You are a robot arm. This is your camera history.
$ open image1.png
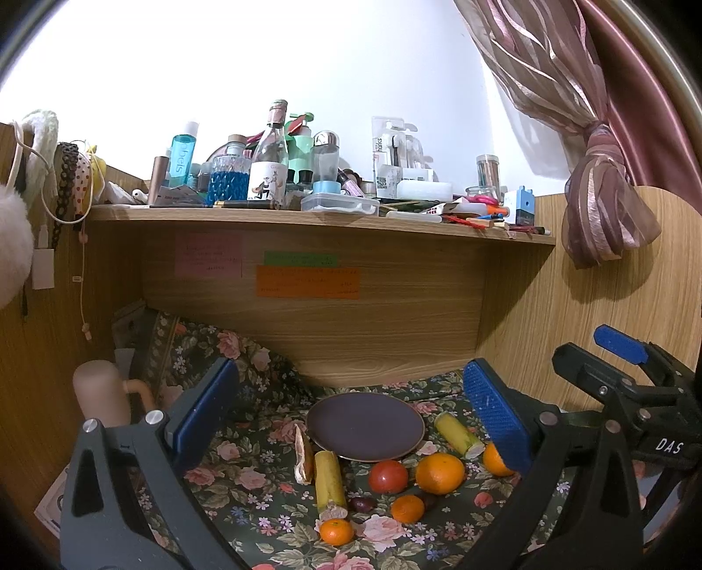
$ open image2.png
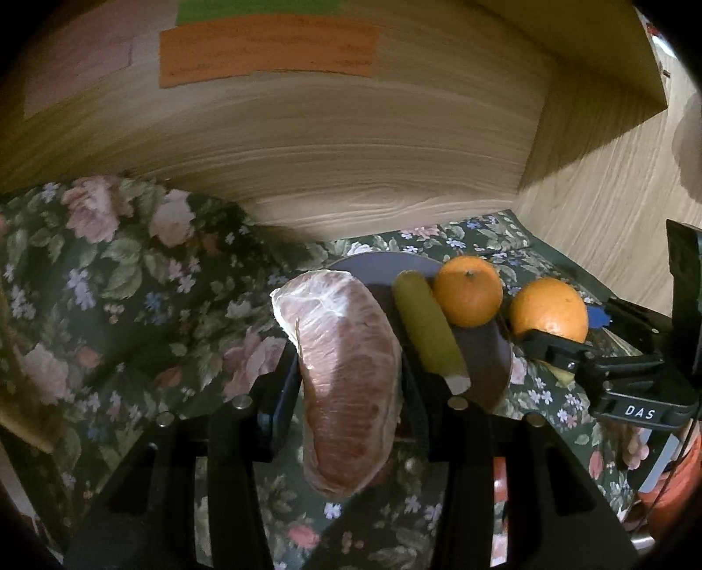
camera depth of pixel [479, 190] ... 37.8 centimetres
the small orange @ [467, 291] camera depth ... 20.7 centimetres
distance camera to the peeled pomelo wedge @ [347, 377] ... 9.6 centimetres
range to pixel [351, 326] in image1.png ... 55.6 centimetres
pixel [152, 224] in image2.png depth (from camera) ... 15.0 centimetres
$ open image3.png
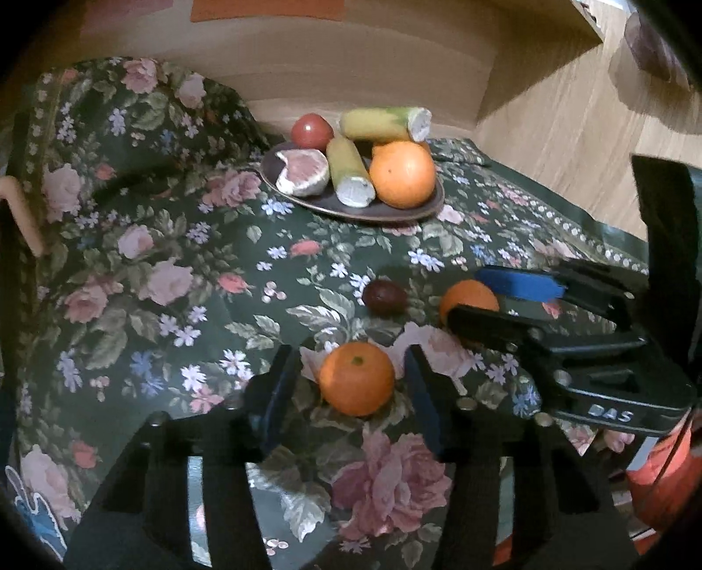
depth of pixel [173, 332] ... 12.3 centimetres
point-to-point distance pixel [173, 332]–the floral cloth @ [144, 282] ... 5.6 centimetres
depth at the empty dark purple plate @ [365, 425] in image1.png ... 40.8 centimetres
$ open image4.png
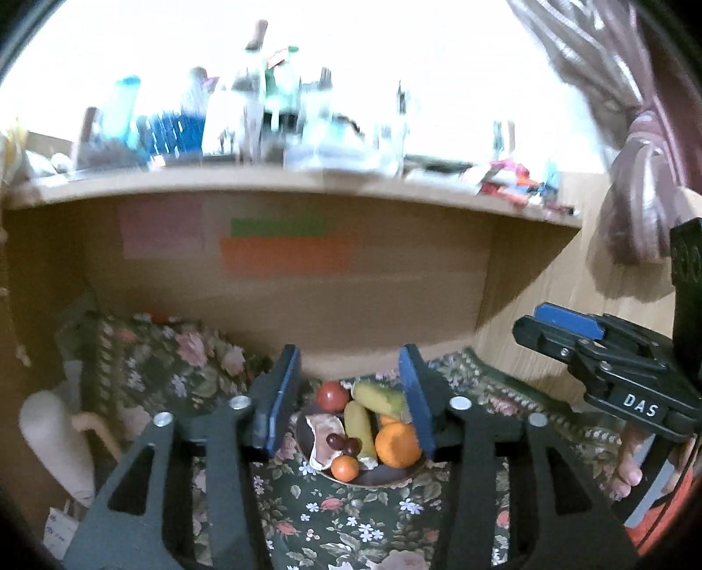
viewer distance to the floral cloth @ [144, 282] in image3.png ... 14.4 centimetres
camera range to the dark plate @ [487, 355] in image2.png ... 21.0 centimetres
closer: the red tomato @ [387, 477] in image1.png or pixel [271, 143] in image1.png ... the red tomato @ [387, 477] in image1.png
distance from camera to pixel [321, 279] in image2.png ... 12.7 centimetres
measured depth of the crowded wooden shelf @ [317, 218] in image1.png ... 29.8 centimetres
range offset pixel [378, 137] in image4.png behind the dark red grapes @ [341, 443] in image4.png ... 4.4 centimetres
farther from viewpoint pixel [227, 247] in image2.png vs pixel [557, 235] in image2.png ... pixel [557, 235] in image2.png
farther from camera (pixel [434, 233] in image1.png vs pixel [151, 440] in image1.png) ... pixel [434, 233] in image1.png
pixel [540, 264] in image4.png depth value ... 40.2 centimetres
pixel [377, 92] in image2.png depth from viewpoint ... 22.9 centimetres
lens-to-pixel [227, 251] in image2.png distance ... 22.6 centimetres
